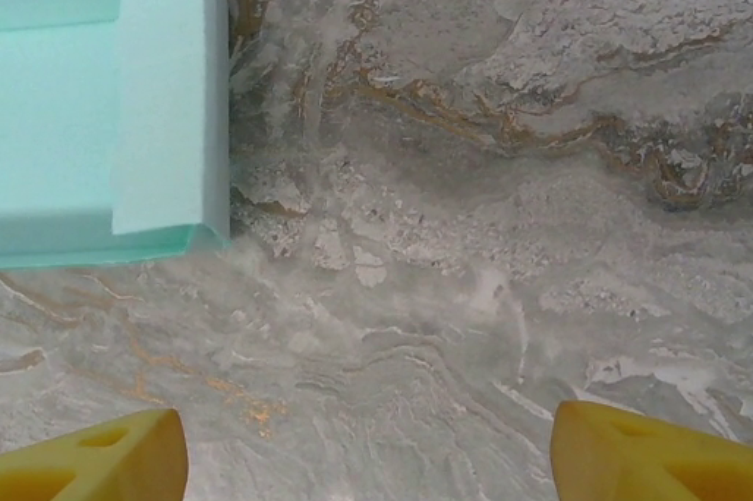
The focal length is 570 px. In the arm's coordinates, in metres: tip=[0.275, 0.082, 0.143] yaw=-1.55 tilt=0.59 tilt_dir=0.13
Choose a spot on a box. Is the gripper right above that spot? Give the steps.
Box: at (59, 22)
Where the gripper would land: (393, 357)
Gap right in the picture ~ -0.136 m
Gap up in the picture ~ 0.141 m
Picture right, in the arm's axes = (cos(yaw), sin(yaw)) = (cos(-1.55), sin(-1.55)) = (0.021, -1.000)
Picture up, in the arm's axes = (-sin(yaw), cos(yaw)) = (1.000, 0.021)
Move = gap right * picture right + gap up * picture up = -0.136 * (0.021, -1.000) + 0.141 * (1.000, 0.021) = (0.138, 0.139) m
Target = tip + move = (0.275, 0.082) + (0.138, 0.139) = (0.413, 0.221) m
Distance to move = sqrt(0.138**2 + 0.139**2) = 0.196 m
Lined up (within 0.02 m)? 0.196 >= 0.02, so no
